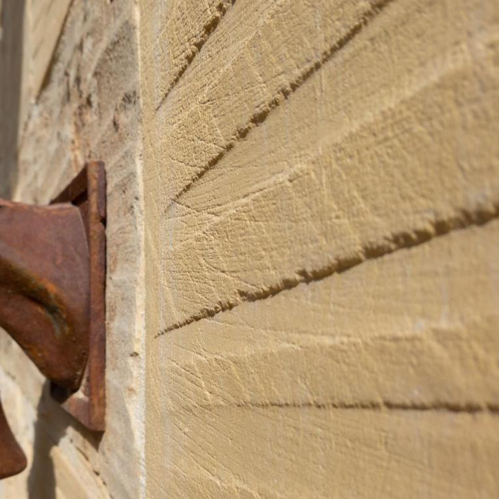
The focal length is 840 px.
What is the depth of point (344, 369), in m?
0.240
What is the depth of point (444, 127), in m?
0.217
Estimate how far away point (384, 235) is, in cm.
23.0
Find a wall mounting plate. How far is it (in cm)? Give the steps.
Pixel: (95, 237)
Endpoints: (90, 162), (90, 429)
Apparent size = 429 - 162 = 267 px
Physical size ~ 13.7 cm
Depth = focal length * physical size / apparent size = 840 * 13.7 / 267 = 43.1 cm
